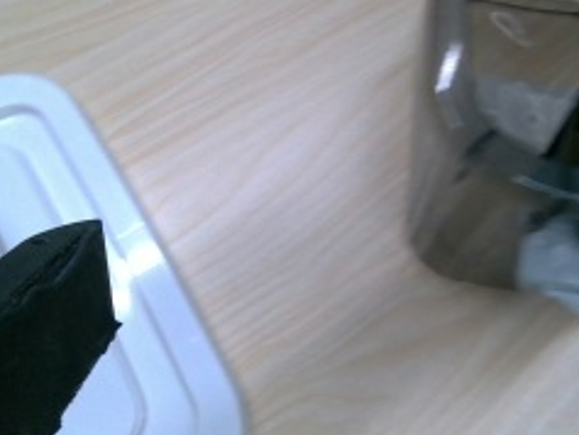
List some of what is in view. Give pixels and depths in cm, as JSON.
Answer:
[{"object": "glossy white plastic lid", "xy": [160, 409], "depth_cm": 22.7}]

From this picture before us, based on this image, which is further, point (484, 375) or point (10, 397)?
point (484, 375)

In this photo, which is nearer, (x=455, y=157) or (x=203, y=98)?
(x=455, y=157)

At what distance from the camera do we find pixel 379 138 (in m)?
0.281

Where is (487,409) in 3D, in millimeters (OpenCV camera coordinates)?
(86, 83, 226)

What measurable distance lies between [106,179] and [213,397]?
0.119m

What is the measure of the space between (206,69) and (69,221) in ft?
0.363

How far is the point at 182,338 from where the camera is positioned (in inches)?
9.40

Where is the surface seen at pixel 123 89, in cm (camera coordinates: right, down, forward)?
(-9.1, -7.0, 29.2)

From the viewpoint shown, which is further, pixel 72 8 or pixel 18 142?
pixel 72 8

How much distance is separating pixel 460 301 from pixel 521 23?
0.600ft

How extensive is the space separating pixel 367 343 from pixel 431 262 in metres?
0.048

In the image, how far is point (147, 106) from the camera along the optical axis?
288 millimetres

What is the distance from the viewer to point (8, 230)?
25.8cm

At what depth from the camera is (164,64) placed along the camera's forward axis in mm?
300

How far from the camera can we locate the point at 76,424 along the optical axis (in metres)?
0.225

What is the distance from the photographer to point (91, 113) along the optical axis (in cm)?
28.6

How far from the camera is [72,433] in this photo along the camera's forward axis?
0.732 ft
